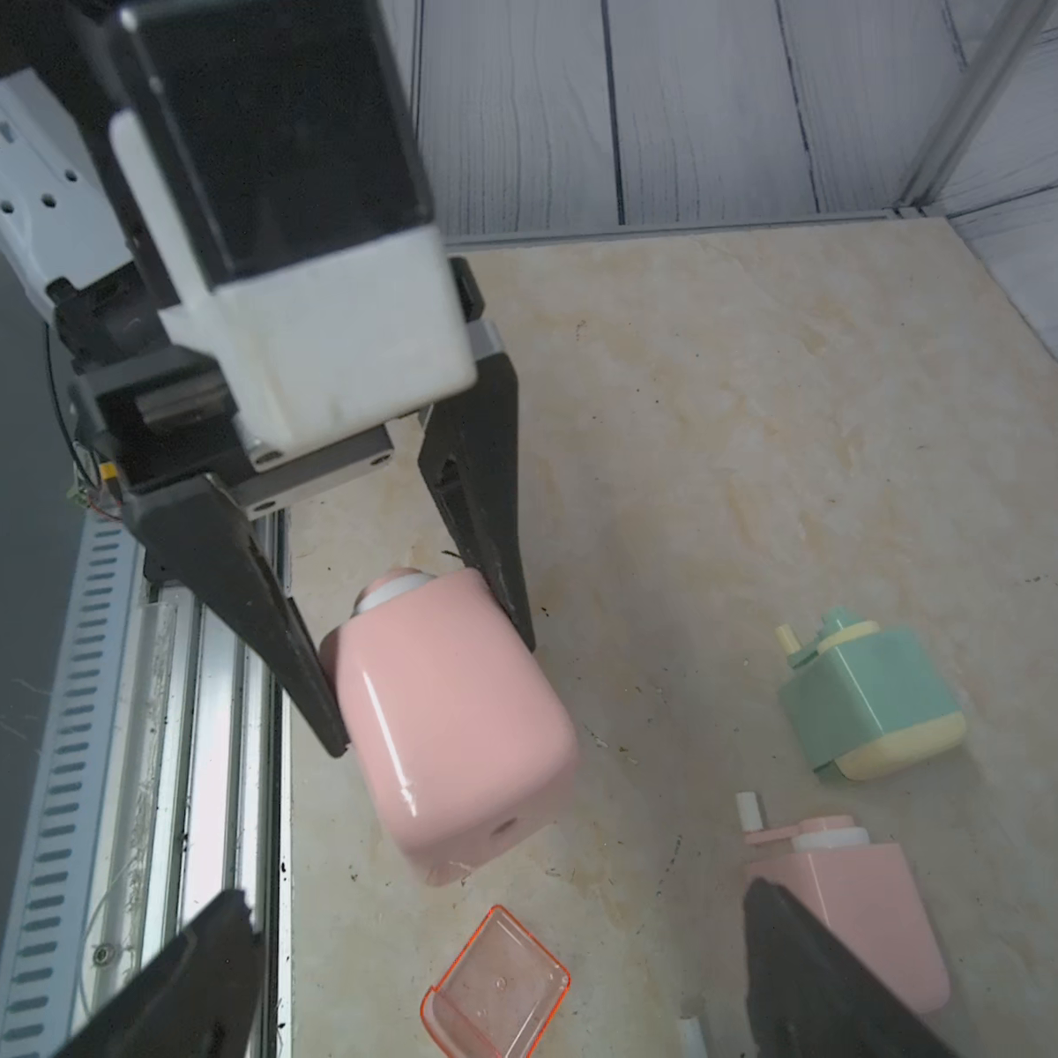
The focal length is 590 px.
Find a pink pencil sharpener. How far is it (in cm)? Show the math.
Location: (461, 733)
Opposite edges: (360, 765), (533, 659)
Span in the image = √((533 − 360)² + (765 − 659)²) = 203 px
Real span ≈ 4.9 cm
Depth = focal length × real span / span in the image = 590 × 4.9 / 203 = 14.2 cm
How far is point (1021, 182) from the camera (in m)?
0.584
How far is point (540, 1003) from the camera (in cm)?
30.8
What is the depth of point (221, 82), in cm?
6.4
